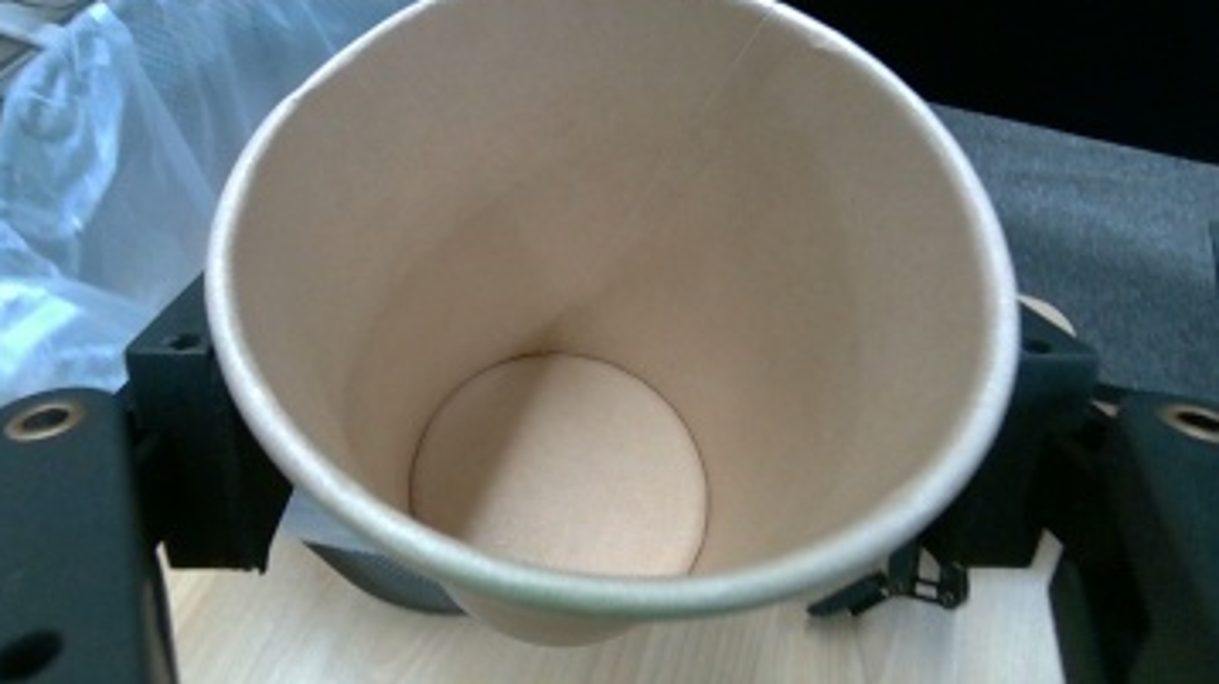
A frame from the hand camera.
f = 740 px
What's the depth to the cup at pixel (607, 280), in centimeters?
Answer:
Roughly 14.5 centimeters.
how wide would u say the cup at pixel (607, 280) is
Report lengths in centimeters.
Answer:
Looks like 7.8 centimeters.
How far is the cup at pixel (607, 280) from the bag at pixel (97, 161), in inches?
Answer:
~7.3 inches
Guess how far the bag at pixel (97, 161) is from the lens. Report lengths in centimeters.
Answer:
23.9 centimeters from the camera.
